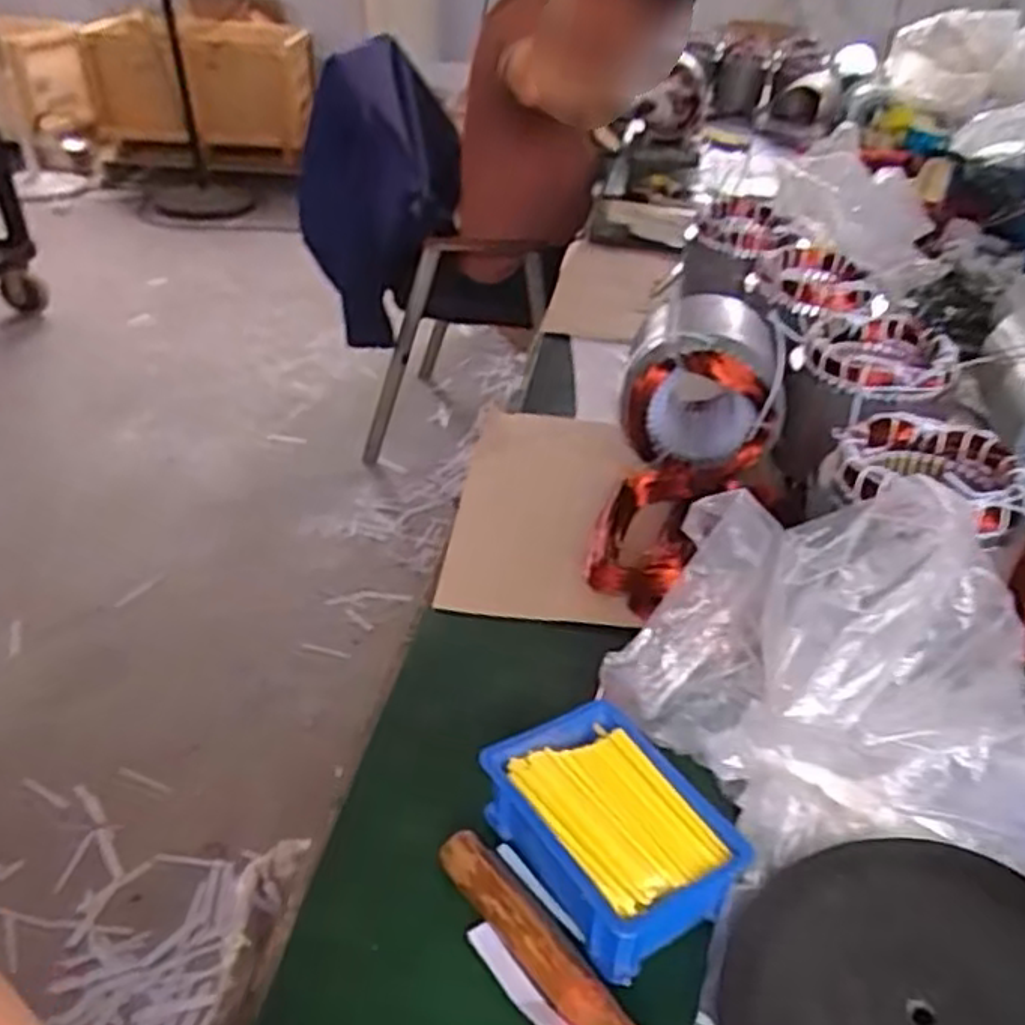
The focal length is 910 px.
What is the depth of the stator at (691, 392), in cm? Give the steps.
Opposite edges: (701, 293), (701, 469)
Real size ~ 17.5 cm
Size in pixels = 469 - 293 = 176 px
Depth = focal length * real size / size in pixels = 910 * 17.5 / 176 = 90.5 cm
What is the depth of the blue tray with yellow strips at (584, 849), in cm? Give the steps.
Opposite edges: (534, 727), (692, 930)
Real size ~ 15.2 cm
Size in pixels = sqrt((692 - 534)**2 + (930 - 727)**2) = 257 px
Depth = focal length * real size / size in pixels = 910 * 15.2 / 257 = 53.8 cm
